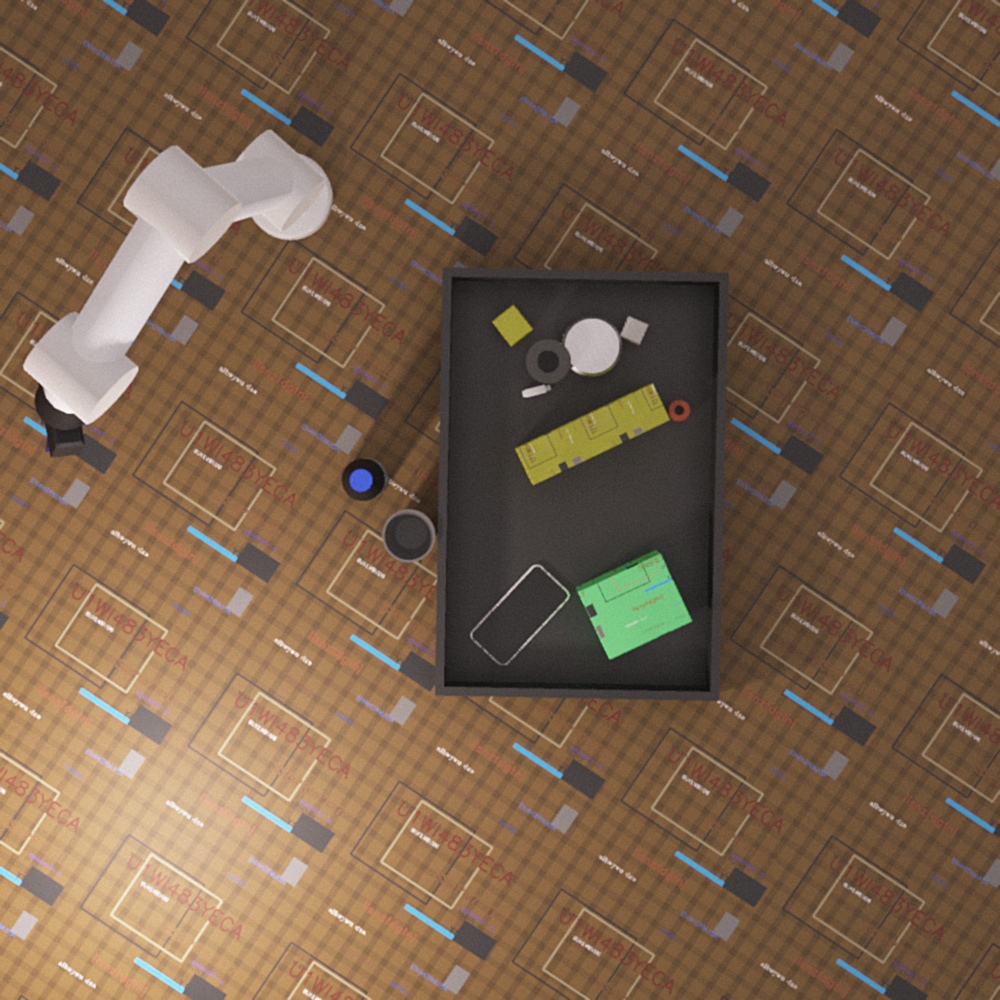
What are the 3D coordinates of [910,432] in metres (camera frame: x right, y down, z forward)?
(0.590, -0.097, 2.929)

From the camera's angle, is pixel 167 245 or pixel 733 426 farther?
pixel 733 426

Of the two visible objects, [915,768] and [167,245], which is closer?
[167,245]

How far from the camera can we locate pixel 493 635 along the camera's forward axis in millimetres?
2925

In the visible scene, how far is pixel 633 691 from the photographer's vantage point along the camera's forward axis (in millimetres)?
2864

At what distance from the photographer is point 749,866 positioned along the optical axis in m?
2.947

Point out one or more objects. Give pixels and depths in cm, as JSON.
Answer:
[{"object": "box", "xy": [592, 434], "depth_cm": 276.0}, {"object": "cup", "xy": [408, 535], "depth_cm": 292.8}]

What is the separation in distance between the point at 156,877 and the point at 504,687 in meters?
0.581

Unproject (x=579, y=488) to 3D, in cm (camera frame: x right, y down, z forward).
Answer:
(11.4, -1.7, 292.8)

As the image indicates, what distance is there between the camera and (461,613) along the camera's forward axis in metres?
2.933

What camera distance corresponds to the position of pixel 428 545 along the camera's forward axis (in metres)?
2.874

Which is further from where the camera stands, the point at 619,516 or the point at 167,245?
the point at 619,516

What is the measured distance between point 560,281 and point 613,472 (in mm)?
283

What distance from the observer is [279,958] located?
9.677 ft

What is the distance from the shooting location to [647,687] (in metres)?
2.902

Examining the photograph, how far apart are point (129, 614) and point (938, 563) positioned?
1.167 m

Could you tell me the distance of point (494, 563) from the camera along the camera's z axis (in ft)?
9.615

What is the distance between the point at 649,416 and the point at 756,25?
0.608 m
